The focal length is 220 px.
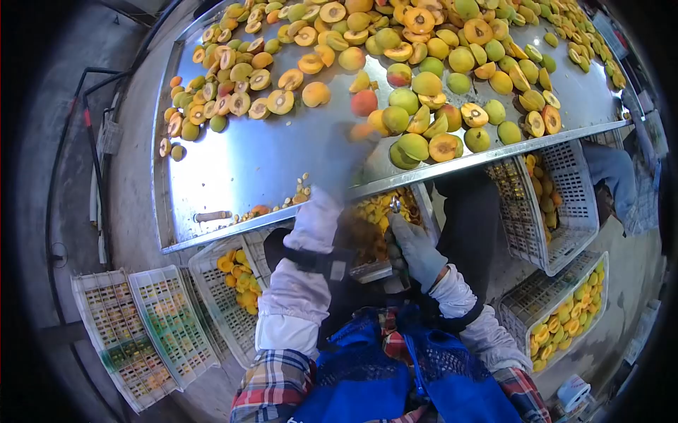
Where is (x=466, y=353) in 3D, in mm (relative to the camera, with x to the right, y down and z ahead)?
(175, 211, 226)

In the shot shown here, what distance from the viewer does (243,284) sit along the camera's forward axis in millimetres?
808

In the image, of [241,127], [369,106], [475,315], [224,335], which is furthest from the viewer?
[224,335]

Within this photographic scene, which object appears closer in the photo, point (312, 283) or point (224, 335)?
point (312, 283)

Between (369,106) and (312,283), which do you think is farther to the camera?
(369,106)

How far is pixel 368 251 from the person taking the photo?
26.02 inches

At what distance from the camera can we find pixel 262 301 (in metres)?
0.279

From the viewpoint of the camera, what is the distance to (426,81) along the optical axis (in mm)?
357

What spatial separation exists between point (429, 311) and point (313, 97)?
1.670 feet

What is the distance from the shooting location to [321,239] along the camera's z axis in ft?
1.047

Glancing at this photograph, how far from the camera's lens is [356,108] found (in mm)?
404

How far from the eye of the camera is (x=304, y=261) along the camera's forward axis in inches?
12.25

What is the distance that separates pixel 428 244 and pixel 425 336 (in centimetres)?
15.0

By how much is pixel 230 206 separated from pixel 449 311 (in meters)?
0.535

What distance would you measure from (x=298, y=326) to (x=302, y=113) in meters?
0.431

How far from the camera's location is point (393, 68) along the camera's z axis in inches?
15.11

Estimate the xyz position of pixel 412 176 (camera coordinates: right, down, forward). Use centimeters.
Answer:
(11.5, -5.5, 36.1)

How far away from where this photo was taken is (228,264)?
2.730 ft

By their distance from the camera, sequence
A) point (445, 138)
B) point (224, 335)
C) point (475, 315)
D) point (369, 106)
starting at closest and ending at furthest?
point (475, 315)
point (445, 138)
point (369, 106)
point (224, 335)

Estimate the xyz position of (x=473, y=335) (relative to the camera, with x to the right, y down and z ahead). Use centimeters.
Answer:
(21.0, 21.0, 26.4)

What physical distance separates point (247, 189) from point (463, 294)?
50.8 cm

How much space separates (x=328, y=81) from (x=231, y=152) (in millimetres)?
310
